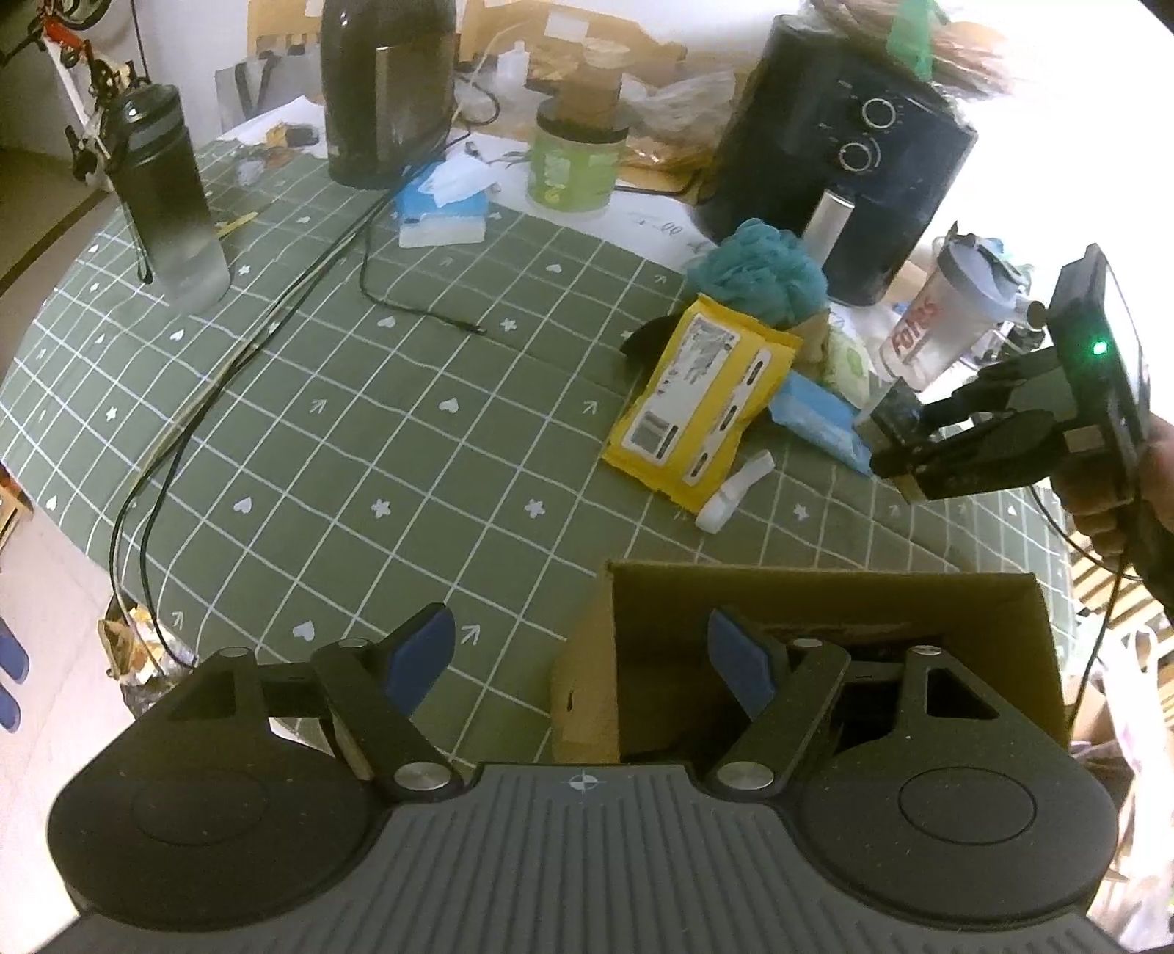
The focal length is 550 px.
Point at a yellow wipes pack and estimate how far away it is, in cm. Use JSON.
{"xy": [705, 397], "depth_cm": 35.5}
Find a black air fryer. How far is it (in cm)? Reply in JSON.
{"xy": [844, 147], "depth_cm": 38.1}
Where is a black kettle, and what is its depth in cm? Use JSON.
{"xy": [389, 81], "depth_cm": 41.0}
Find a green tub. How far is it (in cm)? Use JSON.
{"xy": [573, 162], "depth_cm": 46.7}
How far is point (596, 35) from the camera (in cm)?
64.5
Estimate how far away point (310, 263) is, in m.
0.441
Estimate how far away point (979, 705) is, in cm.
6.4
